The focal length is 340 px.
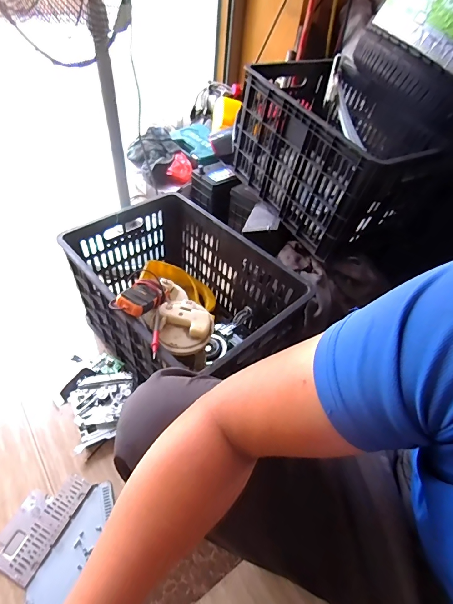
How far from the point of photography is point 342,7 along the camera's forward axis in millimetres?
1307

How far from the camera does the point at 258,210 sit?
101.8cm

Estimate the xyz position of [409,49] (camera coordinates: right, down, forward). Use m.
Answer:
(0.375, -0.521, 0.727)

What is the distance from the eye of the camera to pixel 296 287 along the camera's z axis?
2.406 ft

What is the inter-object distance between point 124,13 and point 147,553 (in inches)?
28.67

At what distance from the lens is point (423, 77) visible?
707 millimetres

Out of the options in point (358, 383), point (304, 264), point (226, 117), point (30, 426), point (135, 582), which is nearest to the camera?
point (358, 383)

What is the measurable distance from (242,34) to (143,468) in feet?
5.947

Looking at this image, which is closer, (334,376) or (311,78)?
(334,376)

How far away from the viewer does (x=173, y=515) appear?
0.285 m

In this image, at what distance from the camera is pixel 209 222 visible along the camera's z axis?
2.848ft

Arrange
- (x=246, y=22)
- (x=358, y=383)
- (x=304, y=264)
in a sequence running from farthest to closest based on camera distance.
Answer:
(x=246, y=22)
(x=304, y=264)
(x=358, y=383)

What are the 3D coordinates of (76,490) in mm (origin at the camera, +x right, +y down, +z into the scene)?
(-299, 375, 652)

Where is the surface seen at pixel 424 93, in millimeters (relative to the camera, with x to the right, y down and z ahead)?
(393, -415, 703)

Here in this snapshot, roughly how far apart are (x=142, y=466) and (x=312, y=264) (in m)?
0.701

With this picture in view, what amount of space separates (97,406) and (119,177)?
0.665m

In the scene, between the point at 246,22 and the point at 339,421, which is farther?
the point at 246,22

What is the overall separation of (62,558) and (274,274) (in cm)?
68.2

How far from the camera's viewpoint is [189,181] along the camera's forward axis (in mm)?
1259

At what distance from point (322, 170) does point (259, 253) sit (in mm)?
237

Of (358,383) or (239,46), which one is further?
(239,46)

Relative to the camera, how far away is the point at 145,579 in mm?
273

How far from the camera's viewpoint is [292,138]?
2.733 ft
